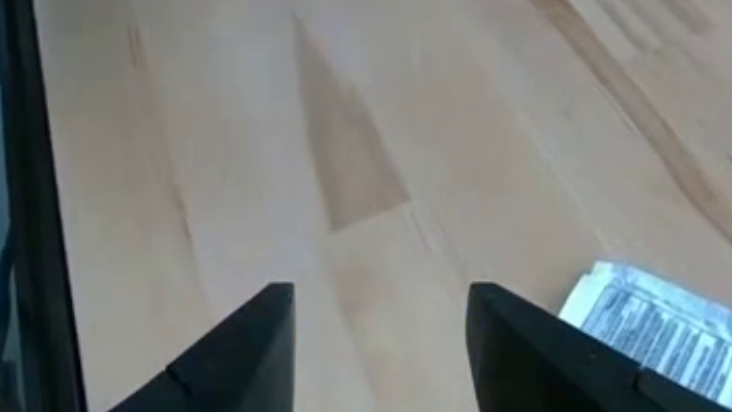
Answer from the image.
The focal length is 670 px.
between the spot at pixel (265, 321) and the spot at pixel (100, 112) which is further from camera the spot at pixel (100, 112)
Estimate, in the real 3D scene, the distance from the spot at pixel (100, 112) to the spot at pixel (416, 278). 162 mm
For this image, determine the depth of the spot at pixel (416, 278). 229 mm
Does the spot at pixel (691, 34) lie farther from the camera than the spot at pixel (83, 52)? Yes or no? no
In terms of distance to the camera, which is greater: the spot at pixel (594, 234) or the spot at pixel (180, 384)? the spot at pixel (594, 234)
